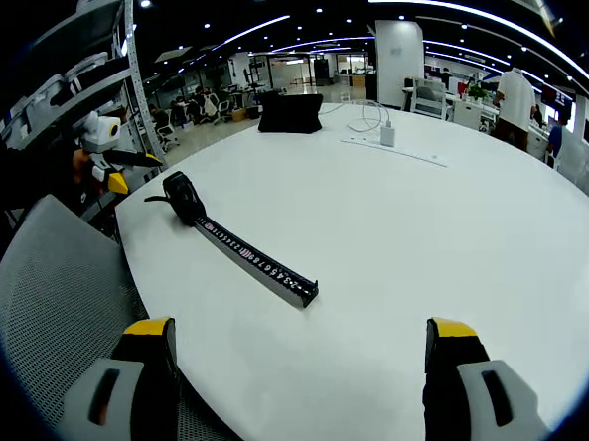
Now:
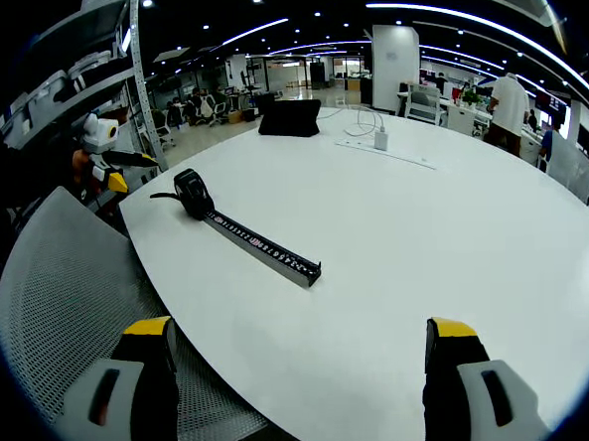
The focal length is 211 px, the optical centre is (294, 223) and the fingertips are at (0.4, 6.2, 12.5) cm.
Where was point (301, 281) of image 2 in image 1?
[295, 301]
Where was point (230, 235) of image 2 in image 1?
[220, 245]
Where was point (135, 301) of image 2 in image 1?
[126, 310]
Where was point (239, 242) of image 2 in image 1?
[229, 253]
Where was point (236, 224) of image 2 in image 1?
[227, 232]
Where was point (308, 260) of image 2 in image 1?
[303, 278]
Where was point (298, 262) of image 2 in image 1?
[292, 279]
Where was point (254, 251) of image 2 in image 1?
[245, 264]
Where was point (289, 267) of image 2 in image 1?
[282, 285]
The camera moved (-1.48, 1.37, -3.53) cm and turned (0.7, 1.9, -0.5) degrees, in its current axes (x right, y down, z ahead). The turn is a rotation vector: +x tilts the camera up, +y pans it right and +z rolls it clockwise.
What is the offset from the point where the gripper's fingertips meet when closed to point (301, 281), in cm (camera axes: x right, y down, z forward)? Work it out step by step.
Same point in image 1: (295, 301)
Lens distortion: too large to triangulate
Depth ≈ 25.0 cm
Right of the camera = (x - centre x) × depth / focal length = (301 - 294) × 25.0 / 211 = 0.8 cm
Down from the camera = (y - centre y) × depth / focal length = (281 - 223) × 25.0 / 211 = 6.9 cm
From the fingertips = (right, down, depth) - fingertips = (0.8, 6.9, 25.0) - (0.4, 6.2, 12.5) = (0.4, 0.7, 12.5) cm
Is that point where the fingertips would close? no
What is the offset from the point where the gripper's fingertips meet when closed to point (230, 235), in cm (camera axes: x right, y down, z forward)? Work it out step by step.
Same point in image 1: (220, 245)
Lens distortion: too large to triangulate
Depth ≈ 31.9 cm
Right of the camera ≈ -9.9 cm
Down from the camera ≈ 1.9 cm
From the fingertips = (right, down, depth) - fingertips = (-9.9, 1.9, 31.9) - (0.4, 6.2, 12.5) = (-10.3, -4.3, 19.4) cm
Is that point where the fingertips would close? no
